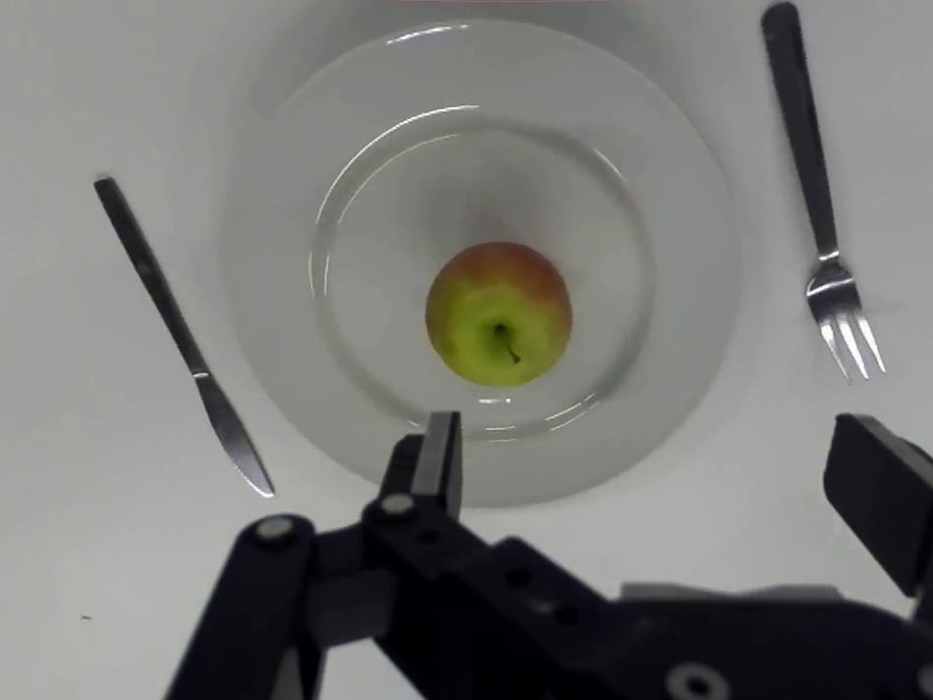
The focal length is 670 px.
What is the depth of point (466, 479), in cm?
39.1
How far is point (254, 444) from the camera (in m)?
0.405
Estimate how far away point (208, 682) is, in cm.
7.6
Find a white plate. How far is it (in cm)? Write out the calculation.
Position in the image: (686, 212)
Endpoints: (223, 236), (740, 287)
Size in pixels = sqrt((740 - 223)**2 + (287 - 236)**2) = 520 px
Physical size ~ 25.3 cm
Depth = focal length * physical size / size in pixels = 670 * 25.3 / 520 = 32.6 cm
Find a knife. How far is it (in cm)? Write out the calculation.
Position in the image: (176, 328)
Endpoints: (98, 179), (265, 497)
Size in pixels = sqrt((265 - 98)**2 + (497 - 179)**2) = 359 px
Physical size ~ 20.2 cm
Depth = focal length * physical size / size in pixels = 670 * 20.2 / 359 = 37.7 cm
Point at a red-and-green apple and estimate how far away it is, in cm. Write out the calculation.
Position in the image: (500, 314)
Endpoints: (425, 315), (572, 315)
Size in pixels = 572 - 425 = 147 px
Physical size ~ 6.5 cm
Depth = focal length * physical size / size in pixels = 670 * 6.5 / 147 = 29.6 cm
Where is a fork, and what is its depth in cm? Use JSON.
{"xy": [807, 167], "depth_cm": 32.2}
